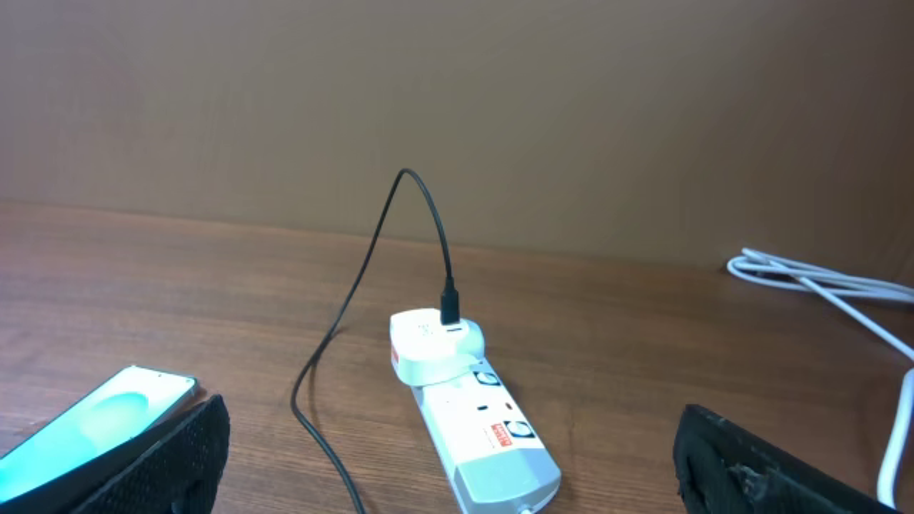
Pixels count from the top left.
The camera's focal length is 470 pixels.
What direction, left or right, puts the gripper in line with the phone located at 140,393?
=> Left.
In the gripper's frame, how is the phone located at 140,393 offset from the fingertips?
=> 0.235 m left; 0.166 m down; 0.197 m forward.
